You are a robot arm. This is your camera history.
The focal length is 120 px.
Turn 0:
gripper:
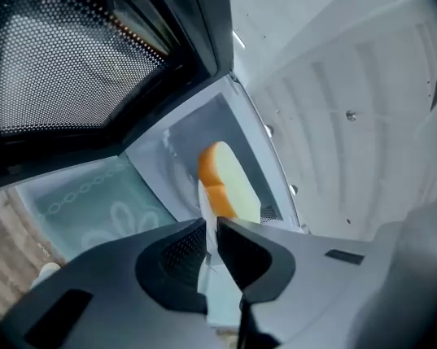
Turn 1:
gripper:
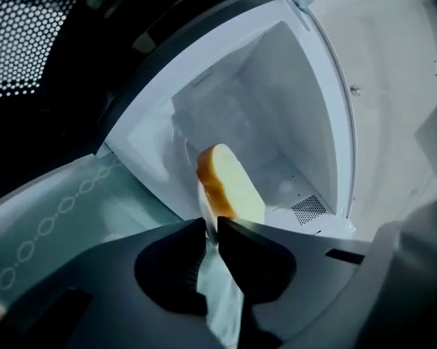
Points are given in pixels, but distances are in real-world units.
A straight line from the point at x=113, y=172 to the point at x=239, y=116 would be 13.0 inches long.
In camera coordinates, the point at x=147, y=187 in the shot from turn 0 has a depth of 9.5 inches.
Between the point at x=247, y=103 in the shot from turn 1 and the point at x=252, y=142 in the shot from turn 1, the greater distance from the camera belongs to the point at x=252, y=142 in the shot from turn 1.
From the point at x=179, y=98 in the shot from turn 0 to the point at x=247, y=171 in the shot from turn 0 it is 6.1 inches.
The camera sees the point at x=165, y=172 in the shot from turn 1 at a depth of 5.3 inches.
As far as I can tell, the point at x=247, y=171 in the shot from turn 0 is 8.2 inches from the camera.
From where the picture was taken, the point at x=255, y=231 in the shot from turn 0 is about 3.0 inches away.
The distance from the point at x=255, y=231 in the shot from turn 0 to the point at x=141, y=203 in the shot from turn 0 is 8.7 inches.
